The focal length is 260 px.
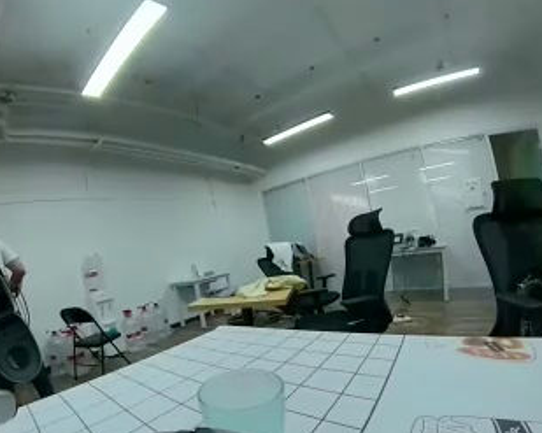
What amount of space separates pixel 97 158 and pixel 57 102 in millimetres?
1005

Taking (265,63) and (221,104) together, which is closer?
(265,63)

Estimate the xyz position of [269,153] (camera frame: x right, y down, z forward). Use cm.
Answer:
(-1.7, -143.3, 630.7)

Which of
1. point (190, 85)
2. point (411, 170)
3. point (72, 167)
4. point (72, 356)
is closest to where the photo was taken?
point (72, 356)

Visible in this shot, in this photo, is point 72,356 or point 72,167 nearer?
point 72,356

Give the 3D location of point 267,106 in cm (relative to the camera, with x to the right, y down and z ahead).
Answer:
(-1.0, -207.1, 515.5)

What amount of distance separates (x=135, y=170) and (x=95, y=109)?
3.619 ft

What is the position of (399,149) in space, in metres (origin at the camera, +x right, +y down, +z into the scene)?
(2.229, -1.215, 4.805)

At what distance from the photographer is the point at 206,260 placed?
4.527m

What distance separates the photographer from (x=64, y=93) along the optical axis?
7.589 ft

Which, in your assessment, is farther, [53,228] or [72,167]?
[72,167]

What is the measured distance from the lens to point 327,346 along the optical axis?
0.529 meters

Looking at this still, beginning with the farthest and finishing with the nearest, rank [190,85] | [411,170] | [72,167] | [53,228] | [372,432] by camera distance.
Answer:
[411,170] > [190,85] > [72,167] > [53,228] > [372,432]

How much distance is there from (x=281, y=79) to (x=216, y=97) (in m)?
1.136

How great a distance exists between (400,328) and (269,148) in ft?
15.462

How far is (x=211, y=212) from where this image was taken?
5.037 meters

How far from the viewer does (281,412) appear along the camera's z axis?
0.181 meters

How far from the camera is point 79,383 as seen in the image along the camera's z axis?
1787mm

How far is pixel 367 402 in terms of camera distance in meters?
0.300

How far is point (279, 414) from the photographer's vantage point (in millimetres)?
178

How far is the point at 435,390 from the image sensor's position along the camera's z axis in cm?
30.5

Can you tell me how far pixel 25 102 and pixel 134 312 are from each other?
114.77 inches

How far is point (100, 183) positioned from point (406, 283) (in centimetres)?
500.3
